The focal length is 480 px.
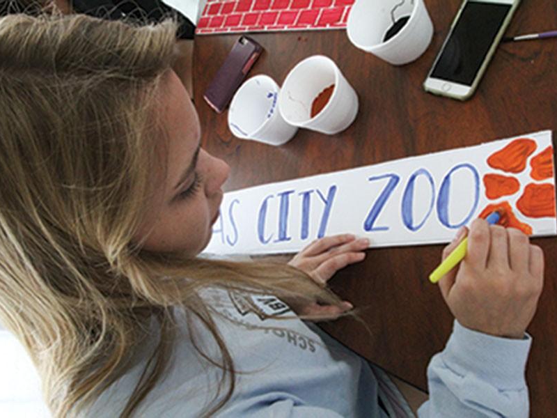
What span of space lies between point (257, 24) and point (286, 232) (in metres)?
0.32

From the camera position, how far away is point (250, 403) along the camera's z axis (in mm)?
460

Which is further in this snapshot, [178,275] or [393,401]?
[393,401]

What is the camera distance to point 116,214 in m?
0.43

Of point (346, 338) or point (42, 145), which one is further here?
point (346, 338)

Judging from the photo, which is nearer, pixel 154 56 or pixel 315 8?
pixel 154 56

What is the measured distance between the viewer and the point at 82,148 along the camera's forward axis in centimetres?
40

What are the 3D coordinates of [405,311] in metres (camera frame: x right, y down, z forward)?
(0.14, 0.11, 0.52)

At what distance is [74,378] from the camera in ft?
1.50

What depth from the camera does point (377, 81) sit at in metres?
0.59

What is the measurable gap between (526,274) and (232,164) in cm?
43

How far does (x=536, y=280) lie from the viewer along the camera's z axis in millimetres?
423

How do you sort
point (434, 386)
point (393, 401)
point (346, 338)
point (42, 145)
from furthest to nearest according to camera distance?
point (393, 401)
point (346, 338)
point (434, 386)
point (42, 145)

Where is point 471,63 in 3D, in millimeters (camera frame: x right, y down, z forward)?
(208, -156, 520)

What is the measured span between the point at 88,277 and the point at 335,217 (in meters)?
0.30

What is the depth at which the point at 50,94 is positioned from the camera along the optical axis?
1.31 feet

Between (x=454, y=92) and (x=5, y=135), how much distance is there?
438 millimetres

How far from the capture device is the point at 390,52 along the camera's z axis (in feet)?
1.79

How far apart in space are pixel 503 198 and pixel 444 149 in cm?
8

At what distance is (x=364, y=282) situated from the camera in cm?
56

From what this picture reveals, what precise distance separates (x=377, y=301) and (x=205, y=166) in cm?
24

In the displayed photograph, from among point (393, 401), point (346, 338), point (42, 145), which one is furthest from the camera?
point (393, 401)

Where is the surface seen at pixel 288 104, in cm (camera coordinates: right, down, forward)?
(1, -13, 61)
